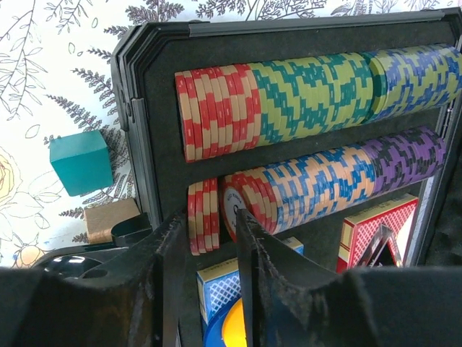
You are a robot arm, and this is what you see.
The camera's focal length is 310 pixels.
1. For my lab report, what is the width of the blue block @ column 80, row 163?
1.0 inches
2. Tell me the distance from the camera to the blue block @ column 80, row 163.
5.7 inches
